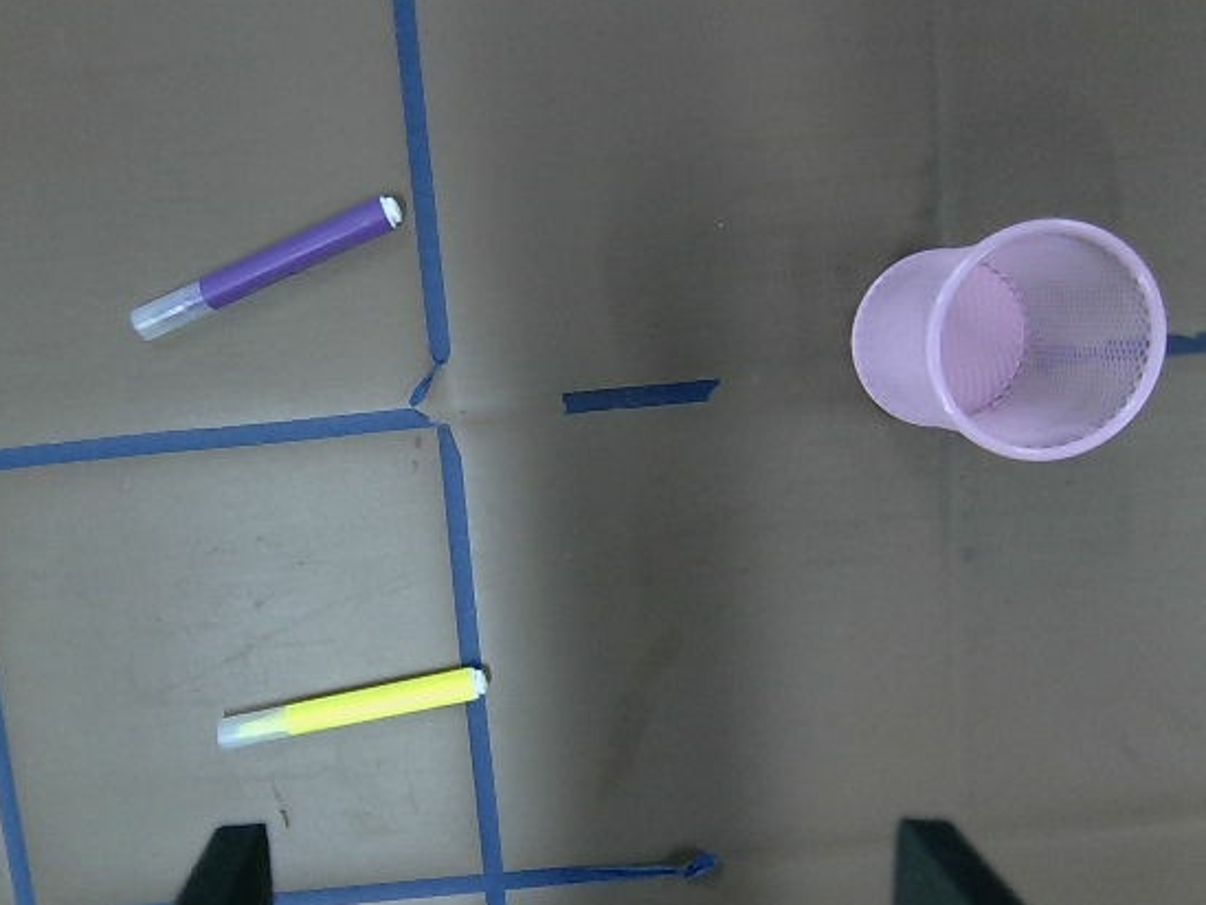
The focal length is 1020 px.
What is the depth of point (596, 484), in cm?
48.7
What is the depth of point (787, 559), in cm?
49.2
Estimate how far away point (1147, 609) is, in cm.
49.6
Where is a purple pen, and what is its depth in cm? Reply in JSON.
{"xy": [378, 216], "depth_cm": 46.1}
